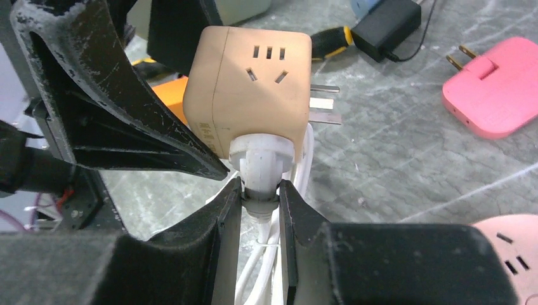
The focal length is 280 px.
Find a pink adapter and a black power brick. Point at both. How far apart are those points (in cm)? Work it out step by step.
Pink adapter: at (492, 89), depth ≈ 19.4 cm
Black power brick: at (387, 25), depth ≈ 23.3 cm
Gap across the image ≈ 8.6 cm
Depth gap = 23.3 - 19.4 = 3.9 cm
Total distance = sqrt(gap across the image^2 + depth gap^2) = sqrt(8.6^2 + 3.9^2) = 9.4 cm
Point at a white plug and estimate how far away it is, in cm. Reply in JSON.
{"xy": [261, 162], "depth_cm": 12.6}
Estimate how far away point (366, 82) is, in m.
0.255
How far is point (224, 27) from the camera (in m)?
0.140
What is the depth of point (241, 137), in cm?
13.0
